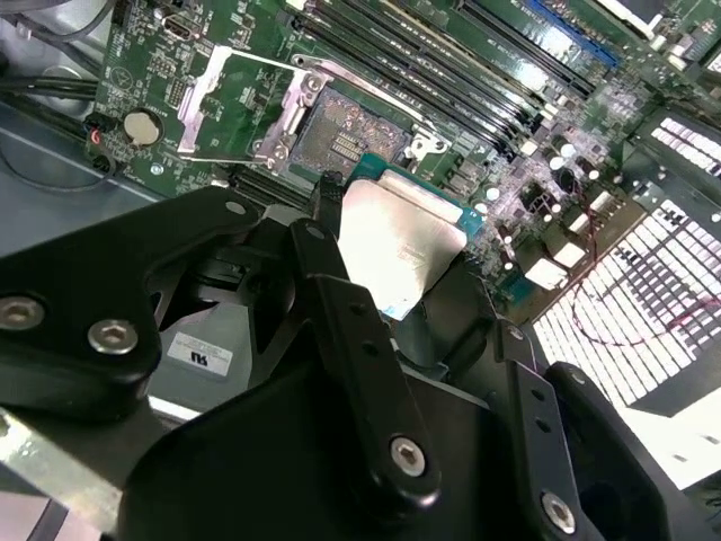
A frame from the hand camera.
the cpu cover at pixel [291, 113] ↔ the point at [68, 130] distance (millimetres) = 151
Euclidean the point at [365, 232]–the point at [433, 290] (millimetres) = 33
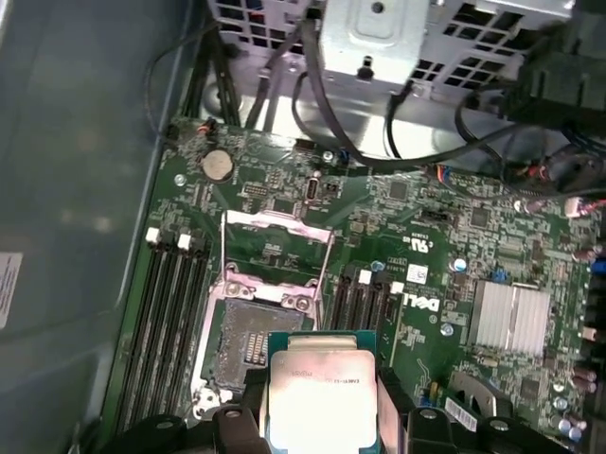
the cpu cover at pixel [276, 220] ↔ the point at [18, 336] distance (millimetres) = 150
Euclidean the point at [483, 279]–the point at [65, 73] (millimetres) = 259
